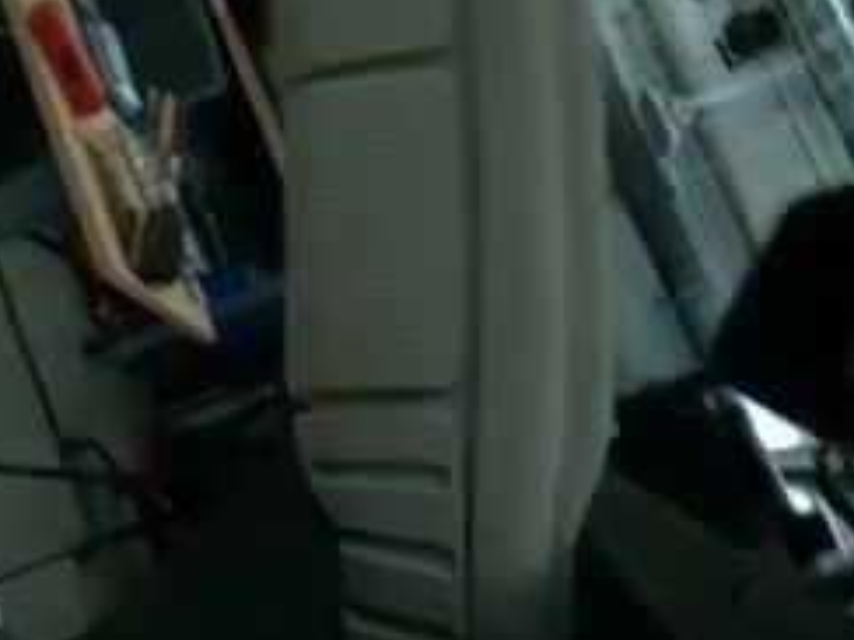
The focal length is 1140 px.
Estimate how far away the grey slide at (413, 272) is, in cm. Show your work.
Actual span ≈ 2.2 cm
Opposite edges: (291, 283), (602, 256)
Apparent span = √((602 - 291)² + (283 - 256)²) = 312 px
Distance = focal length × actual span / apparent span = 1140 × 2.2 / 312 = 8.0 cm
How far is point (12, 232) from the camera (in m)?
2.36
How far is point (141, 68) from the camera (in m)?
2.67
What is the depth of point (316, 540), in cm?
8.0
